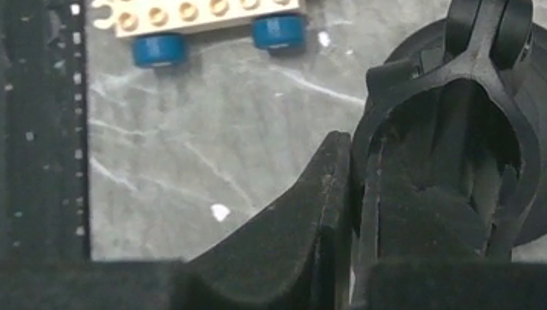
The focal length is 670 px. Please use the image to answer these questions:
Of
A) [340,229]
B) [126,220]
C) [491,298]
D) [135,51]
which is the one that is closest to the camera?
[491,298]

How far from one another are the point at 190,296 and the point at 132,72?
0.35 meters

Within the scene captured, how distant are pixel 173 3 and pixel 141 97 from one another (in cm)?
6.1

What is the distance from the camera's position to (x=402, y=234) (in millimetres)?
89

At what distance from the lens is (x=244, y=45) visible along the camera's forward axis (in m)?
0.36

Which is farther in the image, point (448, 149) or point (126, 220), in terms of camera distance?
point (126, 220)

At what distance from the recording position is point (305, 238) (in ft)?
0.29

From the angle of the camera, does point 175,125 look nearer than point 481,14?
No

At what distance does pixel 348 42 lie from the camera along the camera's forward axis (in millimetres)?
347

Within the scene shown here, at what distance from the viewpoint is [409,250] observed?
83 millimetres

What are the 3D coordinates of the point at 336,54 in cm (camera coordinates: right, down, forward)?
(3.3, -5.3, 34.9)

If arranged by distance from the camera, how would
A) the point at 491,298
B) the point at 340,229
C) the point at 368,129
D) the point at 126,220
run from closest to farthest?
the point at 491,298
the point at 340,229
the point at 368,129
the point at 126,220

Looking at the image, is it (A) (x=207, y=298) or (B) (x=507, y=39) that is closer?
(A) (x=207, y=298)

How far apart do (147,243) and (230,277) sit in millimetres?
311

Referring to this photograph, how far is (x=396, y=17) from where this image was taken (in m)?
0.34

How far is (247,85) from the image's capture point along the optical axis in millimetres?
363

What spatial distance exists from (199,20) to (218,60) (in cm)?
3.3

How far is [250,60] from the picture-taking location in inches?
14.25

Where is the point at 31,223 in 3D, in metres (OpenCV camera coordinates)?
(-0.129, 0.035, 0.395)

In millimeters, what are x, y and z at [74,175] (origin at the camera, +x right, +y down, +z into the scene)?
(-106, 10, 390)

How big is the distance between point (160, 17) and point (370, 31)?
10.7 centimetres

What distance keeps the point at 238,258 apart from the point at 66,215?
32.5cm

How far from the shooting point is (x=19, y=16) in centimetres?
39.5
